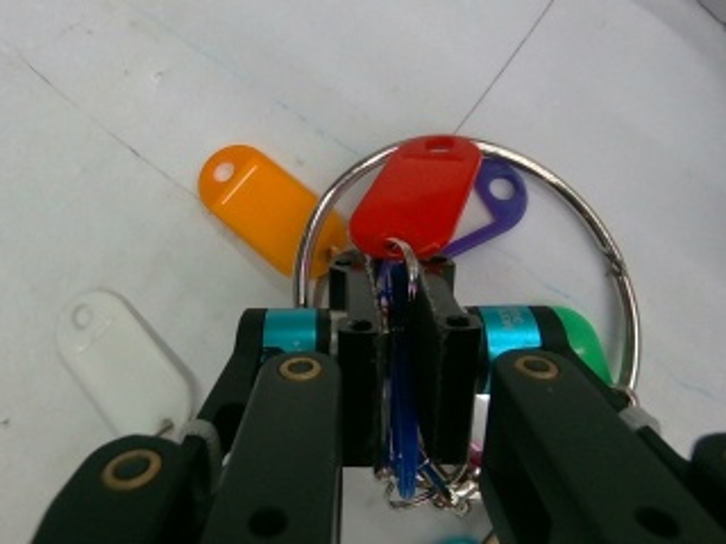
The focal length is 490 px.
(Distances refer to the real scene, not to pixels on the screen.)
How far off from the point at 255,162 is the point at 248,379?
7.9 centimetres

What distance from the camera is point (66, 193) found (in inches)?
5.50

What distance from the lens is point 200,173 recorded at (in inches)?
5.43

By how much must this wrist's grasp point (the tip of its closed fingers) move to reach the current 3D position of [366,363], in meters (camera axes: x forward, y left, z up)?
(-0.035, 0.002, -0.008)

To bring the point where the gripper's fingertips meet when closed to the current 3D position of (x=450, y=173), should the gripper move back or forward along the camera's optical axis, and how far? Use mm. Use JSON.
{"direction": "back", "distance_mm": 19}

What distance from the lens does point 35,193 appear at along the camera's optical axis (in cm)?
14.0

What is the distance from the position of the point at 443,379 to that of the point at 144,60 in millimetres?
133

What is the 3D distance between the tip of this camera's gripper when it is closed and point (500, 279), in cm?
3.9

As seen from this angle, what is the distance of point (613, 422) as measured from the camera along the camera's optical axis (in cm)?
5.9

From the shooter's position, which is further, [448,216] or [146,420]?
[146,420]

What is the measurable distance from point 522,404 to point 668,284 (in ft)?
0.30

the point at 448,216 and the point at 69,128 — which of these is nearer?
the point at 448,216

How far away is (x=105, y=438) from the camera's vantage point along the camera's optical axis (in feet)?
0.42

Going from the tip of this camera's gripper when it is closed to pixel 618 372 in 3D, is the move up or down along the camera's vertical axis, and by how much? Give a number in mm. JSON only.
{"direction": "down", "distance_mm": 19}

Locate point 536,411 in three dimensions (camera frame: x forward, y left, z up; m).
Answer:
(0.061, -0.021, -0.017)

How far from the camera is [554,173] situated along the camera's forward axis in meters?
0.14

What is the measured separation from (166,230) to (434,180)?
8.2 centimetres

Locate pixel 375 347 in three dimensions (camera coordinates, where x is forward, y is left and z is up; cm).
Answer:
(7.7, -0.2, -1.2)

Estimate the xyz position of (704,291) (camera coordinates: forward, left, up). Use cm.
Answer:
(13.0, -8.7, -0.5)

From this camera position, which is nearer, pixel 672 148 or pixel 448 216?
pixel 448 216

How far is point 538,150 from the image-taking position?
0.14 metres

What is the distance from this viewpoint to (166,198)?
0.454 ft

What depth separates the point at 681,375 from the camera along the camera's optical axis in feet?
0.42

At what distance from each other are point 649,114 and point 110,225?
15.4cm

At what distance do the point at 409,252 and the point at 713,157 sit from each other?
0.10m
